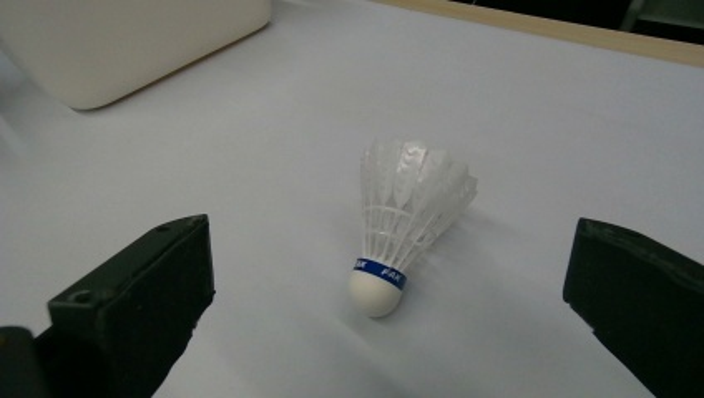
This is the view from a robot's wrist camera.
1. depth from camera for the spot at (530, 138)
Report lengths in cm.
approx. 24.1 centimeters
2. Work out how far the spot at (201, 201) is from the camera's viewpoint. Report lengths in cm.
approx. 23.7 centimeters
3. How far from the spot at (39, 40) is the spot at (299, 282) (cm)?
approx. 27.9 centimeters
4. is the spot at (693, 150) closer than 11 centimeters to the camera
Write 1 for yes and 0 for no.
0
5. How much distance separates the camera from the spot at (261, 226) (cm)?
approx. 21.7 centimeters
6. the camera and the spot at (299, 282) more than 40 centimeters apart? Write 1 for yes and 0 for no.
0
